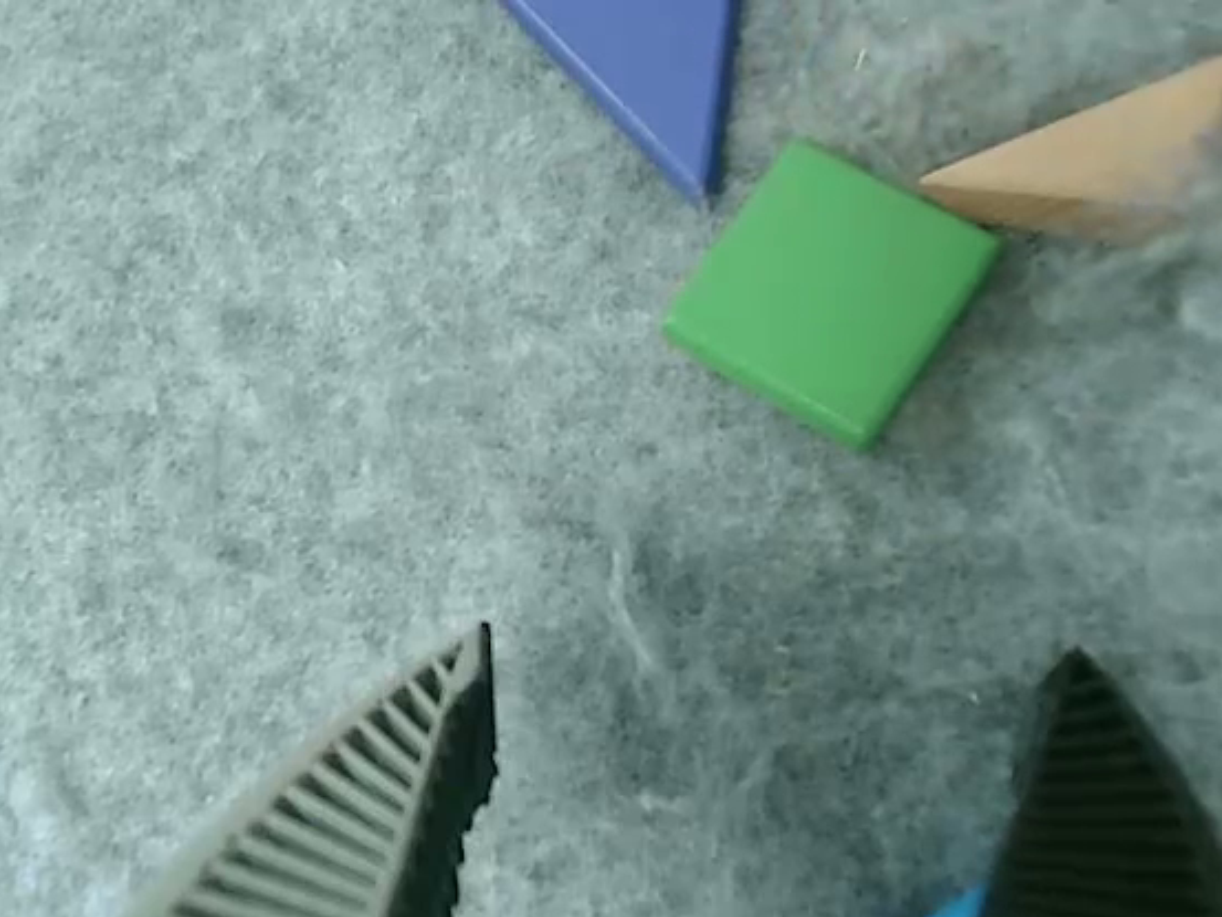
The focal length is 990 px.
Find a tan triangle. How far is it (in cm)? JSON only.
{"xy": [1108, 155], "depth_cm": 13.8}
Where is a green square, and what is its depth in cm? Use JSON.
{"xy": [831, 290], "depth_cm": 14.3}
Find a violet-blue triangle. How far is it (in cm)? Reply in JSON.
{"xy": [644, 54], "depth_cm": 15.8}
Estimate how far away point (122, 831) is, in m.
0.17
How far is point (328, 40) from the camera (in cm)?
18.6
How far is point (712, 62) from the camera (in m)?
0.15
